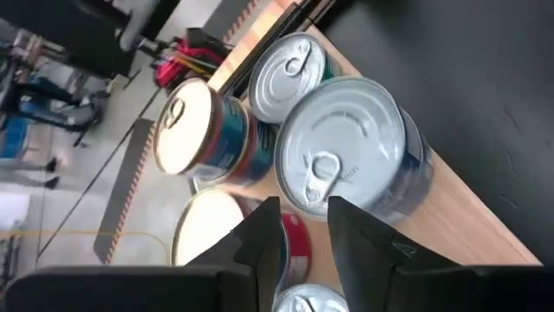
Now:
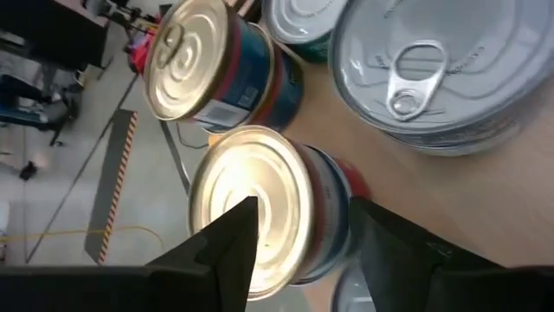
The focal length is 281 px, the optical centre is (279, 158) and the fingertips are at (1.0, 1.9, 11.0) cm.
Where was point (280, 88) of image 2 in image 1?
[254, 152]
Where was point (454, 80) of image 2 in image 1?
[341, 184]
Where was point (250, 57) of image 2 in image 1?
[228, 134]
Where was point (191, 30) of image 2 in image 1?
[189, 107]
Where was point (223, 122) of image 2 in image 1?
[208, 176]
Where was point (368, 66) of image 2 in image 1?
[297, 160]
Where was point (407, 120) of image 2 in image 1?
[312, 204]
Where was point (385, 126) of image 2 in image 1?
[300, 206]
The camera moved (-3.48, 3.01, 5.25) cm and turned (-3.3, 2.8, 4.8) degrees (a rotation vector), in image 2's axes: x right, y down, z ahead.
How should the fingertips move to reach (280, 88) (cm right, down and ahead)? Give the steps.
Same point in image 1: (254, 152)
Lens distortion: small
Corrected for the turn = (254, 152) rotated by (3.3, -2.8, -4.8) degrees = (239, 138)
Parallax in y = 138 - 88 = 50 px
Pixels from centre = 138 - 158 = -20 px
Depth = (focal length · move down - pixels from centre · move ahead) / parallax = (281 · 3.01 - (-20) · 5.25) / 50 = (845.81 - (-105)) / 50 = 950.81 / 50 = 19.0 cm
Right of the camera = (x - centre x) · depth / focal length = (280 - 279) · 19.0 / 281 = 0.1 cm
Down from the camera = (y - centre y) · depth / focal length = (88 - 158) · 19.0 / 281 = -4.7 cm
Offset = (right, down, depth) - fingertips = (0.1, -4.7, 19.0) - (1.0, 1.9, 11.0) = (-0.9, -6.6, 8.0) cm
Between the fingers? no
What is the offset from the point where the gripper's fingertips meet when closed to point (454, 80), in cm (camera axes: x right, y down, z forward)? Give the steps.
Same point in image 1: (341, 184)
Lens distortion: small
Corrected for the turn = (341, 184) rotated by (3.3, -2.8, -4.8) degrees = (328, 163)
Parallax in x = 328 - 454 = -126 px
Pixels from centre = 328 - 279 = 49 px
Depth = (focal length · move right - pixels from centre · move ahead) / parallax = (281 · (-3.48) - 49 · 5.25) / (-126) = (-977.88 - 257.25) / (-126) = -1235.13 / (-126) = 9.8 cm
Right of the camera = (x - centre x) · depth / focal length = (454 - 279) · 9.8 / 281 = 6.1 cm
Down from the camera = (y - centre y) · depth / focal length = (80 - 158) · 9.8 / 281 = -2.7 cm
Offset = (right, down, depth) - fingertips = (6.1, -2.7, 9.8) - (1.0, 1.9, 11.0) = (5.1, -4.6, -1.2) cm
Between the fingers? no
